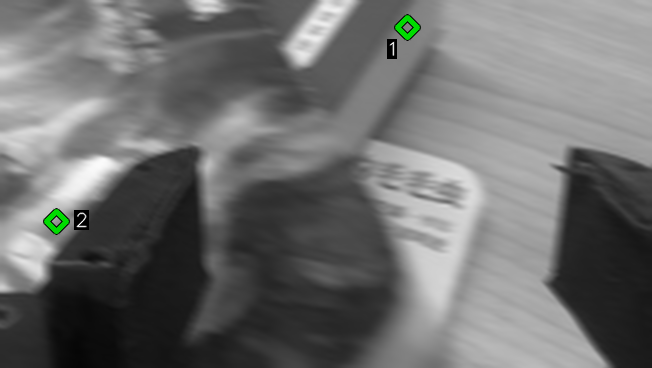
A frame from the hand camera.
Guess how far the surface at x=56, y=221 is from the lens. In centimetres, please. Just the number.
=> 10.5
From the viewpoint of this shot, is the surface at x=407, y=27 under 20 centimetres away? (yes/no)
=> Yes.
